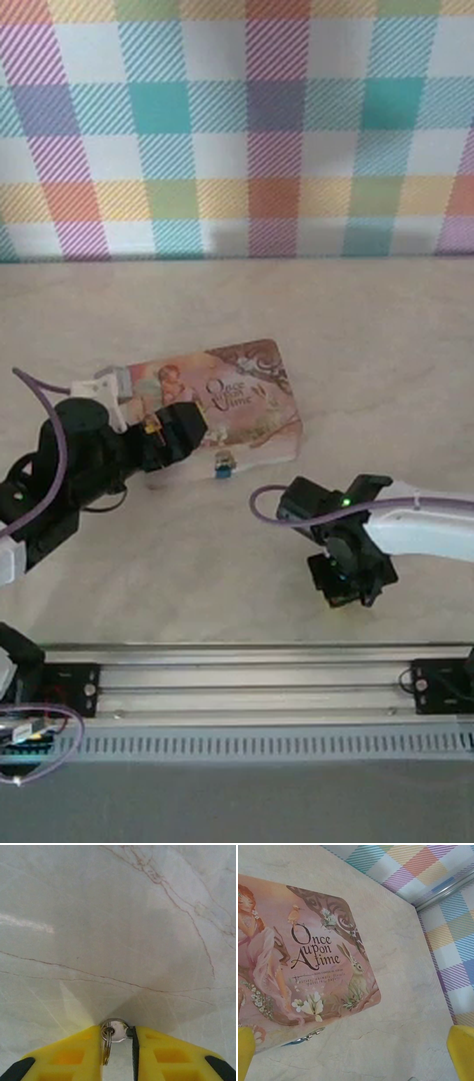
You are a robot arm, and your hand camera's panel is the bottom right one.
the tin located at (282, 958) fingertip range ... 13 centimeters
